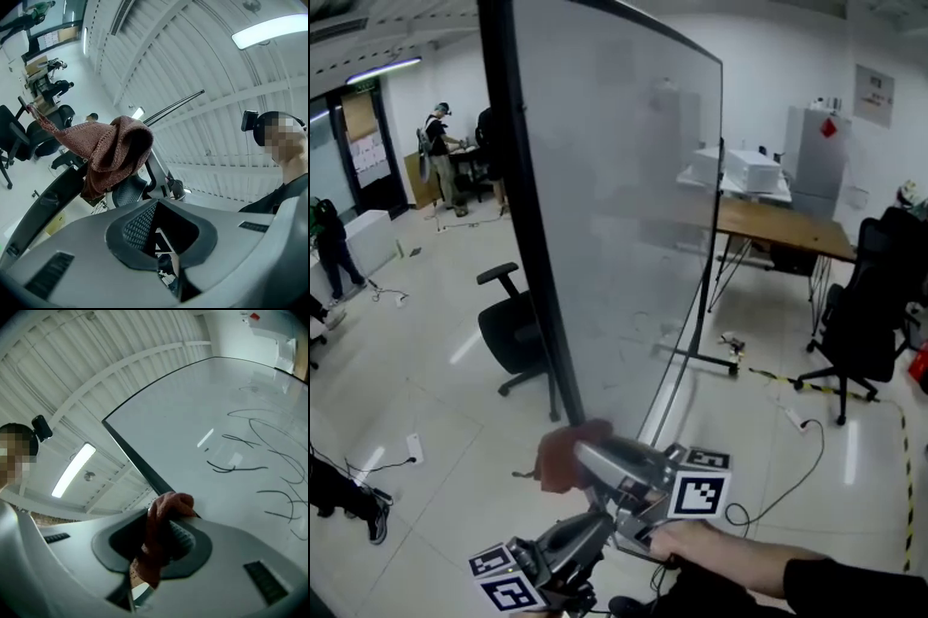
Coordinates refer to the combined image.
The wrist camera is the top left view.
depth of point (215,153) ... 183.9 cm
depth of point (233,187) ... 198.8 cm
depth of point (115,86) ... 274.9 cm
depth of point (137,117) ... 230.3 cm
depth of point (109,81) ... 276.8 cm
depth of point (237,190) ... 192.3 cm
